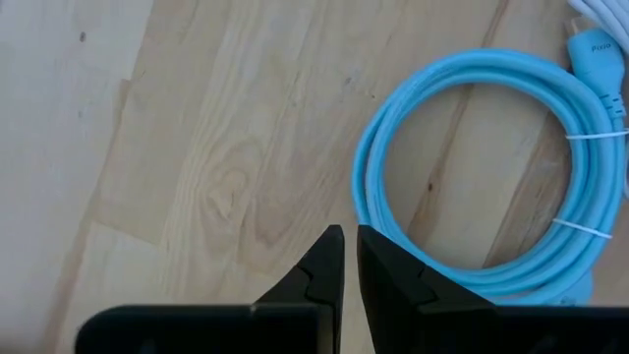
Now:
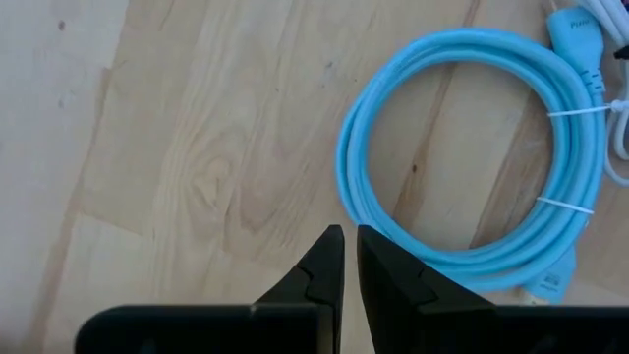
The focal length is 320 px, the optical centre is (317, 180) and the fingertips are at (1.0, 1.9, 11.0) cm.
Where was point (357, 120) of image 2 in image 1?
[377, 138]
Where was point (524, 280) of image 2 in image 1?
[539, 303]
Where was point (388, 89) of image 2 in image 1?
[408, 109]
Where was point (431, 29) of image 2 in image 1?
[451, 50]
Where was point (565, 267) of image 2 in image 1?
[582, 292]
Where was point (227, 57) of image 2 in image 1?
[246, 70]
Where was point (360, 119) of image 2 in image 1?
[379, 137]
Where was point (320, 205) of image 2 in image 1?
[336, 219]
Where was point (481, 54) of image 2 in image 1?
[501, 76]
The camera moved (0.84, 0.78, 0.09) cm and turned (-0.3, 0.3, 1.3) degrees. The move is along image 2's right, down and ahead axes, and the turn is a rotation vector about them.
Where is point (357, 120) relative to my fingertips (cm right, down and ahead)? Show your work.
In image 1: (377, 138)
Lens distortion: small
Without the rotation = (377, 138) rotated by (0.3, -0.3, -1.3) degrees = (374, 135)
Parallax in x = 374 - 357 = 17 px
Pixels from centre = 374 - 317 = 57 px
Depth = (focal length · move right - pixels from centre · move ahead) / parallax = (320 · 0.84 - 57 · 0.09) / 17 = (268.8 - 5.13) / 17 = 263.67 / 17 = 15.5 cm
Right of the camera = (x - centre x) · depth / focal length = (357 - 317) · 15.5 / 320 = 1.9 cm
Down from the camera = (y - centre y) · depth / focal length = (120 - 180) · 15.5 / 320 = -2.9 cm
From the fingertips = (right, down, depth) - fingertips = (1.9, -2.9, 15.5) - (1.0, 1.9, 11.0) = (0.9, -4.8, 4.5) cm
Would the fingertips close on that exact spot? no
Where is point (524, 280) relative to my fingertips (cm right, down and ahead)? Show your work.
In image 1: (539, 303)
Lens distortion: small
Without the rotation = (539, 303) rotated by (0.3, -0.3, -1.3) degrees = (539, 296)
Parallax in y = 296 - 280 = 16 px
Pixels from centre = 296 - 180 = 116 px
Depth = (focal length · move down - pixels from centre · move ahead) / parallax = (320 · 0.78 - 116 · 0.09) / 16 = (249.6 - 10.44) / 16 = 239.16 / 16 = 14.9 cm
Right of the camera ≈ 9.8 cm
Down from the camera ≈ 4.8 cm
From the fingertips = (right, down, depth) - fingertips = (9.8, 4.8, 14.9) - (1.0, 1.9, 11.0) = (8.8, 2.9, 3.9) cm
Would the fingertips close on that exact spot? no
